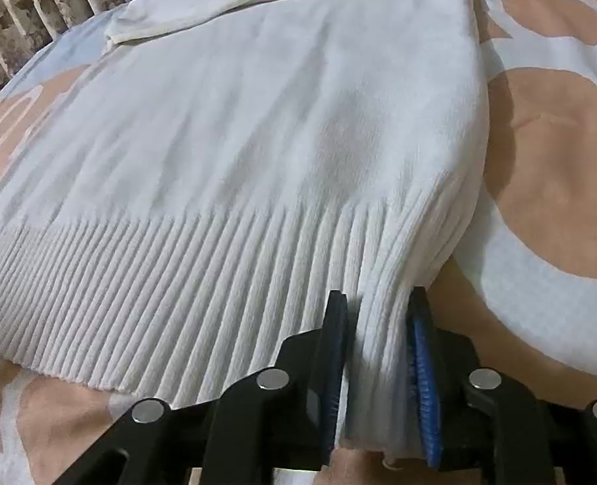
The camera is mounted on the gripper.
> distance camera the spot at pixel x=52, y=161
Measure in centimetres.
Depth: 26.1 centimetres.
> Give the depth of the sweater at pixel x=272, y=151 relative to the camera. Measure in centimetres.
About 17.7 centimetres.
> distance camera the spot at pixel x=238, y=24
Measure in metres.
The camera is 0.306 metres from the spot at pixel x=238, y=24.
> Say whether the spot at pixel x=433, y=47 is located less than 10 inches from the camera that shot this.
yes
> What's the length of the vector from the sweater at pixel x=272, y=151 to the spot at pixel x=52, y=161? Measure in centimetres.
I'd say 19.4 centimetres.
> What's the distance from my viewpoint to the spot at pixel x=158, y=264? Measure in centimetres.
Somewhere near 16.0 centimetres.
